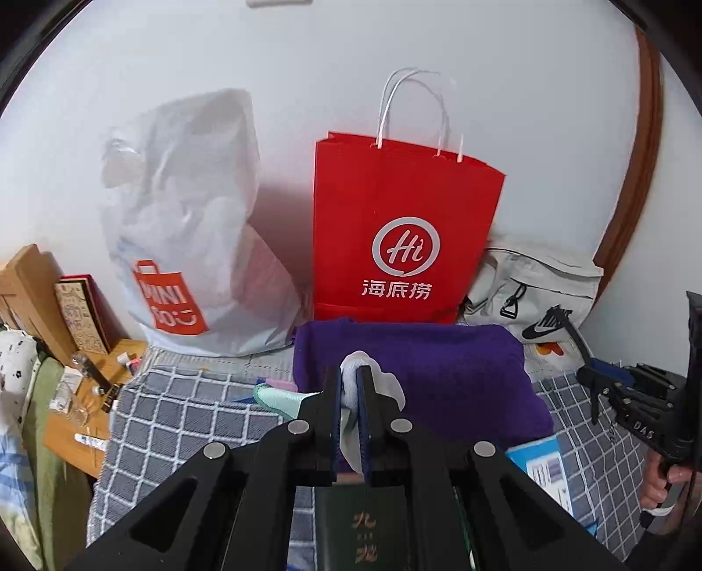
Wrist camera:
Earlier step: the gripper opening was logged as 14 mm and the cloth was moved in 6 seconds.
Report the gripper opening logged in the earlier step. The gripper opening was logged as 14 mm.
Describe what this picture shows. Black gripper jaws hold a pale cloth over a bed with a checked cover, where several bags and a folded cloth sit against a white wall.
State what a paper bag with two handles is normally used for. It is normally used for carrying shopping or other items.
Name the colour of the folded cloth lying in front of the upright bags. The folded cloth is purple.
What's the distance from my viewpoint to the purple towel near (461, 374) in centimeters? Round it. Approx. 38 cm.
